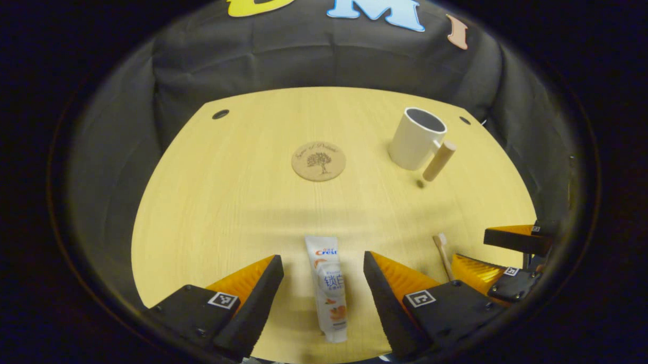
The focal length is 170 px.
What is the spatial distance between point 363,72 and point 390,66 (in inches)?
5.12

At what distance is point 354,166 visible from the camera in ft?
0.889

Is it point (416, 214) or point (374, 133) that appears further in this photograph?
point (374, 133)

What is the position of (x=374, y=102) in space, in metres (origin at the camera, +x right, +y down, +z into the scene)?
(0.150, -0.270, 0.436)

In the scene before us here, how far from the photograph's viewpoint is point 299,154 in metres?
0.282

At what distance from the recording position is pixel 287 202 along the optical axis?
0.738 feet

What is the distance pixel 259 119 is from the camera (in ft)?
1.189

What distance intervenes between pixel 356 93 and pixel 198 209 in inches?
22.01

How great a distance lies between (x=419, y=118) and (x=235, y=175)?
343 mm

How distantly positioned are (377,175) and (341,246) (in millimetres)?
140

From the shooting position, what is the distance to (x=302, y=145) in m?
0.297

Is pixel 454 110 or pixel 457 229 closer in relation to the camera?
pixel 457 229

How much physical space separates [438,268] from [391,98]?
1.856ft

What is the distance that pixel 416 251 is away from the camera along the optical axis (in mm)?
181

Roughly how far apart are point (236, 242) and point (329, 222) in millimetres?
126

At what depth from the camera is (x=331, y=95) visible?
17.96 inches

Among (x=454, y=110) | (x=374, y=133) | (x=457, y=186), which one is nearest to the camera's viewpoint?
(x=457, y=186)

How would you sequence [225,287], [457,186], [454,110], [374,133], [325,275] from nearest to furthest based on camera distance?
[225,287] < [325,275] < [457,186] < [374,133] < [454,110]

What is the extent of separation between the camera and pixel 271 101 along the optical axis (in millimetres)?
431

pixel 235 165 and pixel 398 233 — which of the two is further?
pixel 235 165

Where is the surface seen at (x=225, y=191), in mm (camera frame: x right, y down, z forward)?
(-155, 17, 231)

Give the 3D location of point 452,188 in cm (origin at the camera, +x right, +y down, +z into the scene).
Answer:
(24.1, 1.2, 24.6)

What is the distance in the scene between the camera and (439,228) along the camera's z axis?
199 mm
